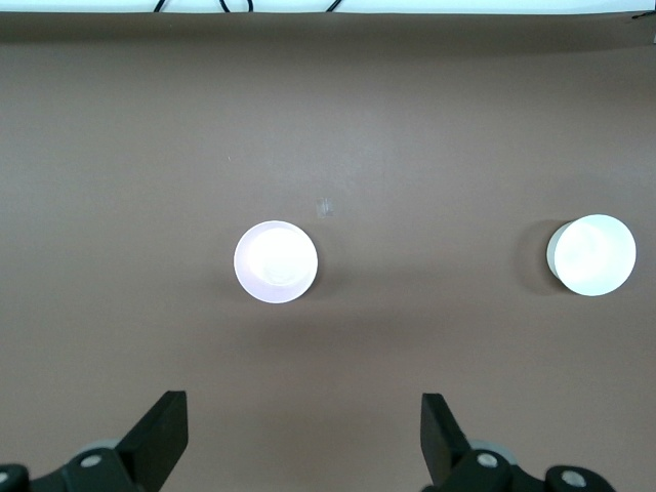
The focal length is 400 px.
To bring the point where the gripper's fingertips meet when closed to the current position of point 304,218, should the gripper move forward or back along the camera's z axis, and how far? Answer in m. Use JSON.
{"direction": "forward", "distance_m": 0.439}

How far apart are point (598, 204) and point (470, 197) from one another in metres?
0.20

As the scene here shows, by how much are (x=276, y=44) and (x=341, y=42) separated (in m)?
0.10

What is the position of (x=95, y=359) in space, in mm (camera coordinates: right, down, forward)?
(-374, 173, 626)

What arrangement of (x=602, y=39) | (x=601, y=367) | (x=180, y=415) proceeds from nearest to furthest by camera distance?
(x=180, y=415) < (x=602, y=39) < (x=601, y=367)

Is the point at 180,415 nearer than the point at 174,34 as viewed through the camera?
Yes

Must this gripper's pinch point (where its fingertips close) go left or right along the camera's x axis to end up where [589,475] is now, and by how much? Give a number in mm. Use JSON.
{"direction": "right", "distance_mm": 72}

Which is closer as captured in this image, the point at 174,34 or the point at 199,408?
the point at 174,34

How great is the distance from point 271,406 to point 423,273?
321 mm

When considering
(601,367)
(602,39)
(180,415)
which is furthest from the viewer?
(601,367)

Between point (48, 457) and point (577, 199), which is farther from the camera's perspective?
point (48, 457)

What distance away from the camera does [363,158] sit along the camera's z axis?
1.949 feet

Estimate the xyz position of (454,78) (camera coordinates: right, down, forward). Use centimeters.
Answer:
(18.2, -25.4, 58.2)

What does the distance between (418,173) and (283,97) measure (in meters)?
0.23

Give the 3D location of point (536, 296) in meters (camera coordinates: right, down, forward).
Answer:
(0.319, 0.072, 0.614)

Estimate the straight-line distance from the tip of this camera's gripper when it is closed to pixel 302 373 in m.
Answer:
0.48

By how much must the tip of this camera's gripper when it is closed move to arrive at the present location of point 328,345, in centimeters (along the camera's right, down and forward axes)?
(0.6, 8.7, 45.8)

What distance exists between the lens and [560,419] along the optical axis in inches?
24.94

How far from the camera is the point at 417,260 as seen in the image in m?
0.61

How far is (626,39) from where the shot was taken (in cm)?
57.5

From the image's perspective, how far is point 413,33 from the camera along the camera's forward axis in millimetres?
576

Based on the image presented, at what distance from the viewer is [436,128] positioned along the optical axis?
590 millimetres

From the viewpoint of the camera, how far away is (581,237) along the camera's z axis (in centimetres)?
59.2

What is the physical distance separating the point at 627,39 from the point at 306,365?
680 mm

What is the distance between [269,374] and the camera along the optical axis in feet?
2.06

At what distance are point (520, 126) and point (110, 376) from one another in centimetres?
74.3

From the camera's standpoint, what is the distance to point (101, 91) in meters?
0.58
